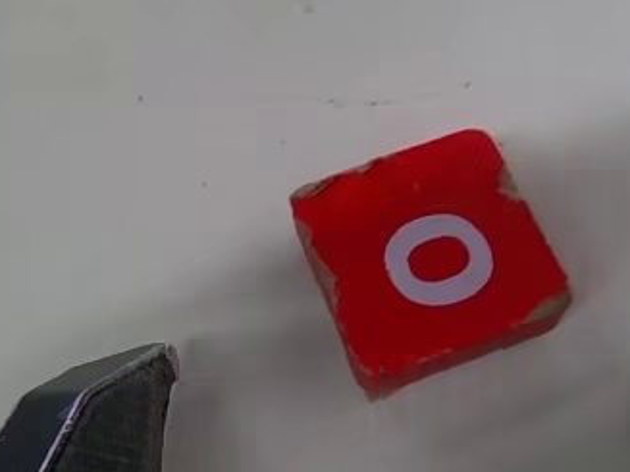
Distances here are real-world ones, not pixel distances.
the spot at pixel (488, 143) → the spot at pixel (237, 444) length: 5.7 cm
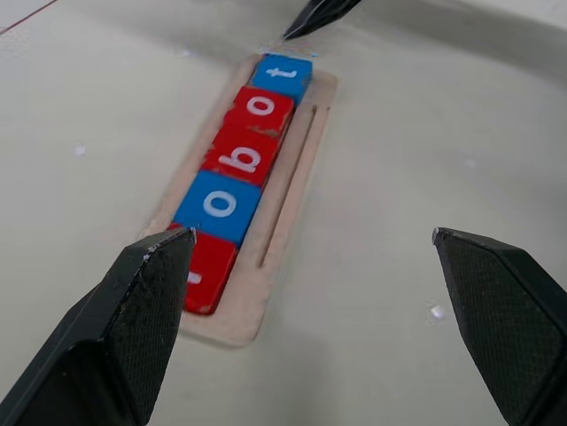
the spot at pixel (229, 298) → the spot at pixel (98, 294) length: 7.4 cm
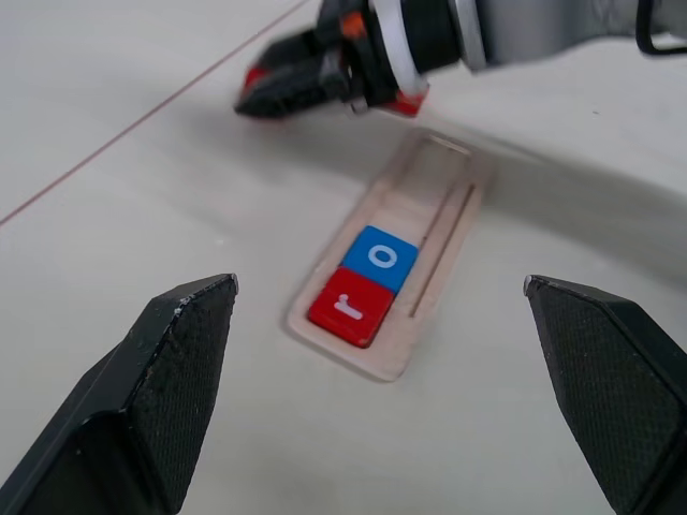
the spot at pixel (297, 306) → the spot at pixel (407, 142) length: 13.4 cm
